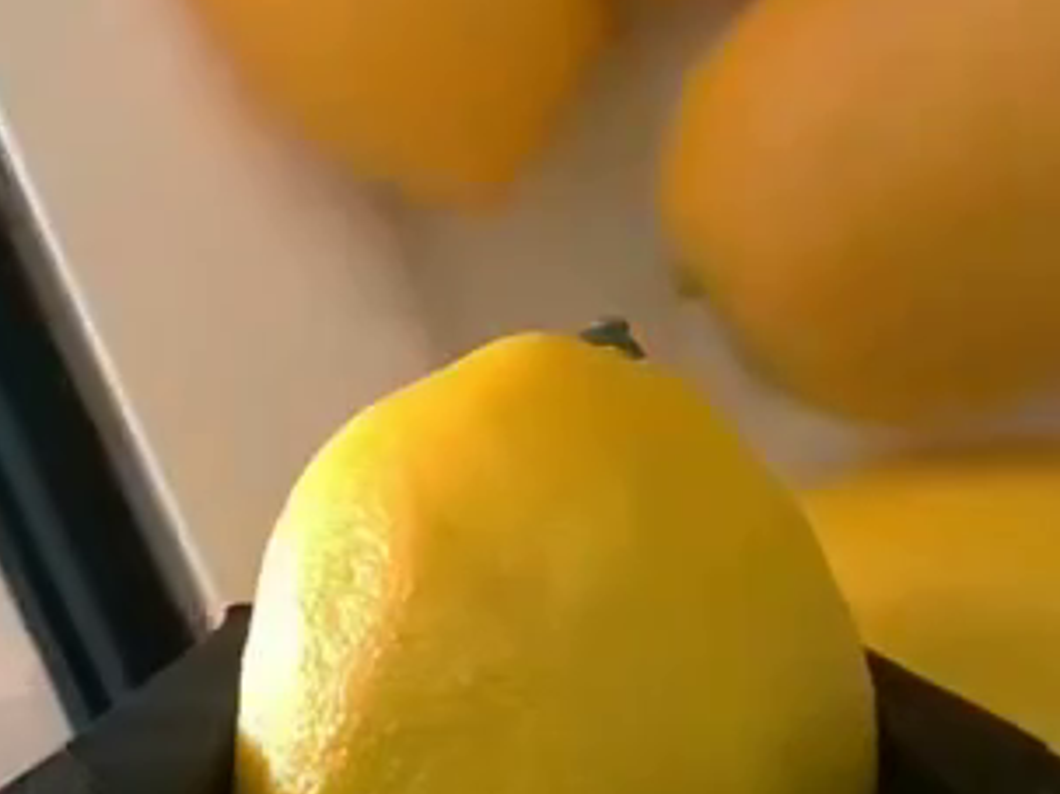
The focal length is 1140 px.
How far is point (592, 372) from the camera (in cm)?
7.7
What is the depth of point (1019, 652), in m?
0.108
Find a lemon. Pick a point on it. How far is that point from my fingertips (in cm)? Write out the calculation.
Where the fingertips would meet: at (517, 656), depth ≈ 11.0 cm
Lemon: at (550, 708), depth ≈ 6.6 cm
Ahead = object depth - fingertip depth = 6.6 - 11.0 = -4.4 cm
Right of the fingertips ≈ -0.2 cm
Down from the fingertips ≈ -0.5 cm
Distance = √(ahead² + right² + down²) = √((-4.4)² + (-0.2)² + (-0.5)²) = 4.4 cm
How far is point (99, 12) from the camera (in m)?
0.144
